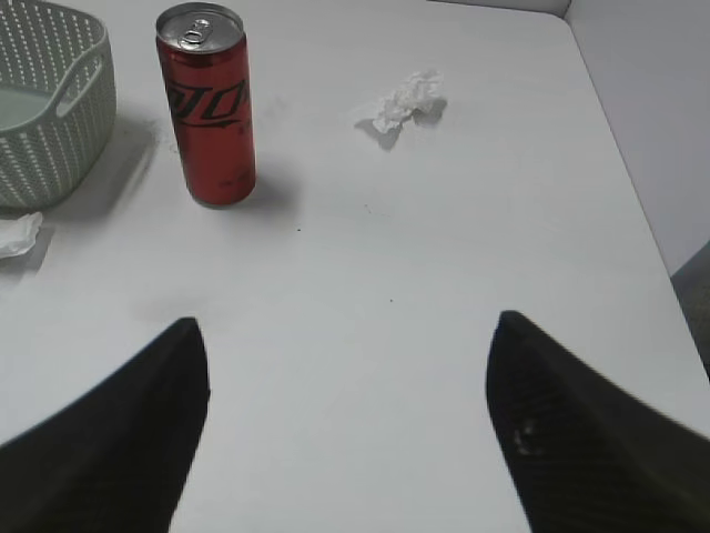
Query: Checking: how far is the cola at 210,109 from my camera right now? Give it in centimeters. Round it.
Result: Its depth is about 36 centimeters.
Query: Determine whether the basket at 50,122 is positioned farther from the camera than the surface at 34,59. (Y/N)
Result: N
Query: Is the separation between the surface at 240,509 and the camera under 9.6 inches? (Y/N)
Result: N
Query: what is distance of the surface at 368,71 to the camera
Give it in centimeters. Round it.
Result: Looks like 57 centimeters.
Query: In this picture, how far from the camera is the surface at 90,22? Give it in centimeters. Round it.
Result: Depth: 43 centimeters.
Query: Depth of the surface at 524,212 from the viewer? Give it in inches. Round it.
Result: It's 18 inches away.
